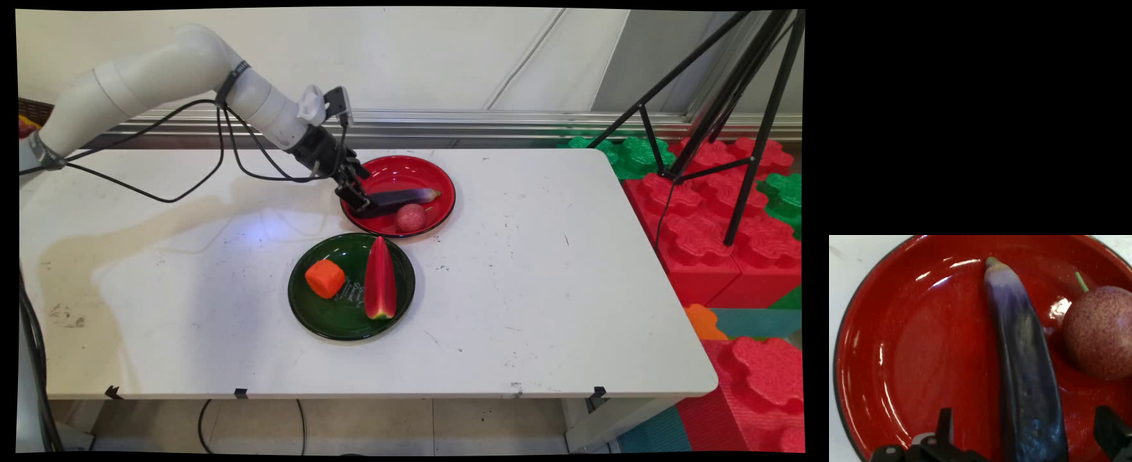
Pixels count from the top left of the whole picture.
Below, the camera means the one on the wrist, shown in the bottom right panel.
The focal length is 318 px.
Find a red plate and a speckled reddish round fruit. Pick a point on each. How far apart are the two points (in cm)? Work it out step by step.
Red plate: pixel (900, 372), depth ~ 26.1 cm
Speckled reddish round fruit: pixel (1099, 332), depth ~ 21.0 cm
Difference in the image plane ~ 14.4 cm
Depth difference = 26.1 - 21.0 = 5.1 cm
Distance = sqrt(difference in the image plane**2 + depth difference**2) = sqrt(14.4**2 + 5.1**2) = 15.3 cm
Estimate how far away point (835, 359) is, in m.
0.234
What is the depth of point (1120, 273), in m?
0.251
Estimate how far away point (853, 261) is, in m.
0.305
